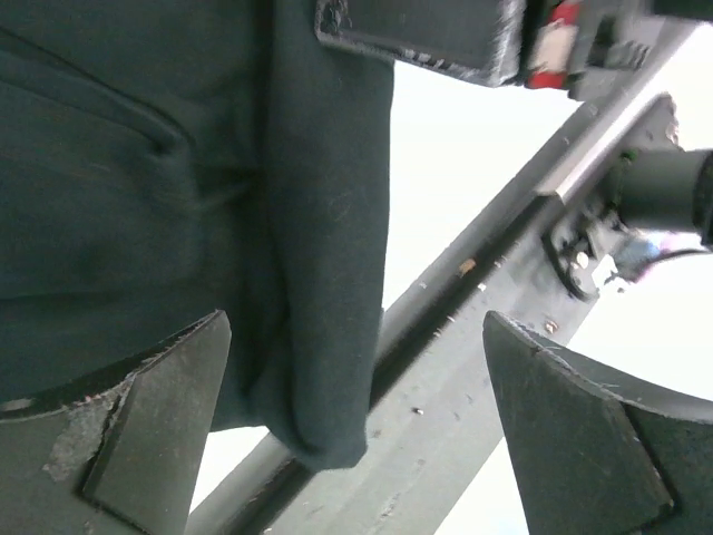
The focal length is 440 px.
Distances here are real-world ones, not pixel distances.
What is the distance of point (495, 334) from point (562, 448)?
48 millimetres

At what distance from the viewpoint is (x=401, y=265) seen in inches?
9.93

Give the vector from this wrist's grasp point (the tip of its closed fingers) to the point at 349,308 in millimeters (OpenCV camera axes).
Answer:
(-3, -2, 30)

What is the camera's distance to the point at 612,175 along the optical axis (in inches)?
13.54

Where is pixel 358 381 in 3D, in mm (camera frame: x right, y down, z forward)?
(-1, 47, 185)

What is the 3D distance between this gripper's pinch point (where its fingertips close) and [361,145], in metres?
0.07

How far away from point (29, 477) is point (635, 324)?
483 millimetres

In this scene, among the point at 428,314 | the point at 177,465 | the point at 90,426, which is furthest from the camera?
the point at 428,314

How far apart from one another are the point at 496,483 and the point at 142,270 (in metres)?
0.30

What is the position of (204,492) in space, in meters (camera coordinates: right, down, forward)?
(-0.075, 0.106, 0.207)

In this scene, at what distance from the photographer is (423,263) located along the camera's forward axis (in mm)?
261

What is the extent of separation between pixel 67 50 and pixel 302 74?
0.252 feet

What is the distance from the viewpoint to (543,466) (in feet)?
0.34

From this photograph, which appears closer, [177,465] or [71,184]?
[177,465]

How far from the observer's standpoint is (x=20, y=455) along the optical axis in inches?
2.29

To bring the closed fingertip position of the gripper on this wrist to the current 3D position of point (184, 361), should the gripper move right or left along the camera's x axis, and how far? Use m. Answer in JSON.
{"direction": "left", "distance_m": 0.043}

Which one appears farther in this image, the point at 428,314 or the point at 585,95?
the point at 428,314

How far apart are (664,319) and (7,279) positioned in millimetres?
547

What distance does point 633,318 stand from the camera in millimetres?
420

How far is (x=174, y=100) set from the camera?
161mm

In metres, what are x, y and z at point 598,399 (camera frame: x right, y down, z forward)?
(0.043, 0.023, 0.078)

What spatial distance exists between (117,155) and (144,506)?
120 mm

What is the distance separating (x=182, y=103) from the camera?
163 millimetres

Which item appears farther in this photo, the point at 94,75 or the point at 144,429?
the point at 94,75

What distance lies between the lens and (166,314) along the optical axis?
17.9cm

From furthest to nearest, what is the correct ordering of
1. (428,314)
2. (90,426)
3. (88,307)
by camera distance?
1. (428,314)
2. (88,307)
3. (90,426)

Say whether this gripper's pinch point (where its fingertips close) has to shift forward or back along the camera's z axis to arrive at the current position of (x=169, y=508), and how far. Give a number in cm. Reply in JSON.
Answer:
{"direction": "back", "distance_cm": 4.7}
